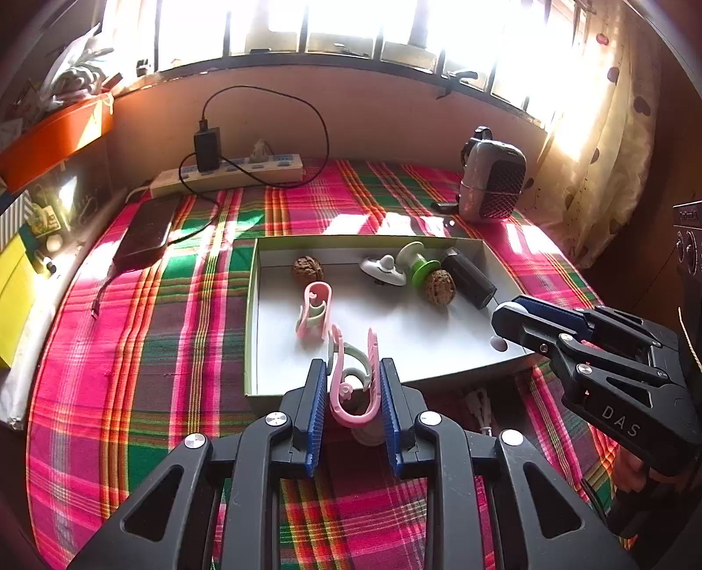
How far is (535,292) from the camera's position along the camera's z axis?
0.286 metres

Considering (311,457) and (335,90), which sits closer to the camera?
(311,457)

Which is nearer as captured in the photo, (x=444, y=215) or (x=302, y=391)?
(x=302, y=391)

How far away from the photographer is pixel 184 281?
0.741ft

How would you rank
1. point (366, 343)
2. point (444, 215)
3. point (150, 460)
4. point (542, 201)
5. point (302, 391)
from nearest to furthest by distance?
point (302, 391), point (150, 460), point (366, 343), point (444, 215), point (542, 201)

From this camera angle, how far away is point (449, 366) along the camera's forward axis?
201mm

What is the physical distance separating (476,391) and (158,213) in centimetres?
41.4

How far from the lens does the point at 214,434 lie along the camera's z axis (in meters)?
0.143

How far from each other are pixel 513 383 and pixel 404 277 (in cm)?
13.9

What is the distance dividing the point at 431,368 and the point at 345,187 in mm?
313

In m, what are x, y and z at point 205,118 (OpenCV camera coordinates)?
(-0.264, -0.328, 0.359)

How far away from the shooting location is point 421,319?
230 mm

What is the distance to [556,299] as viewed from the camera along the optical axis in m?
0.284

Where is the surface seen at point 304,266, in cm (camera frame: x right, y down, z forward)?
(-3.8, -2.6, 22.1)

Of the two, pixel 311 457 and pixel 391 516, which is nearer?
pixel 311 457

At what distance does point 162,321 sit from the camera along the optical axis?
194 mm

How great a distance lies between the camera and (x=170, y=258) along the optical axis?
245mm

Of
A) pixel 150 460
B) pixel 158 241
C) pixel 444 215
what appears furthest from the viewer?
pixel 444 215

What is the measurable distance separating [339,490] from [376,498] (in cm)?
2.3

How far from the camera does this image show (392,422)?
0.255 feet

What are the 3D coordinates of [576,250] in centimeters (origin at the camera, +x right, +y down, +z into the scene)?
(71.7, -15.2, 62.7)

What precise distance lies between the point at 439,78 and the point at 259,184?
41.8 centimetres

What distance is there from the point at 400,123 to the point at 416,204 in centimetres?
22.2
